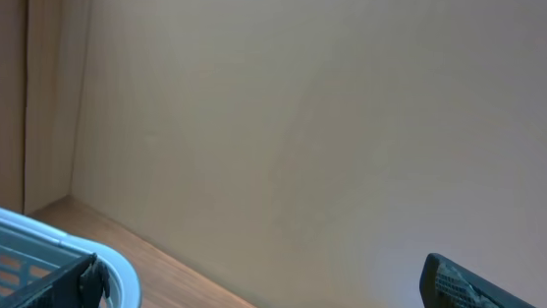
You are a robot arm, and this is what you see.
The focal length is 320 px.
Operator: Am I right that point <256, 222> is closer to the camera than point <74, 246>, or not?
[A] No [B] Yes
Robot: A
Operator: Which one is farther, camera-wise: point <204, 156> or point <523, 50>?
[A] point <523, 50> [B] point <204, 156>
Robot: B
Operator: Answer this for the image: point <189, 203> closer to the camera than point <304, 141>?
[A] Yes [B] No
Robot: B
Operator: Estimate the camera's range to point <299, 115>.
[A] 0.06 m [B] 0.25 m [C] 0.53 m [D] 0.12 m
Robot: C
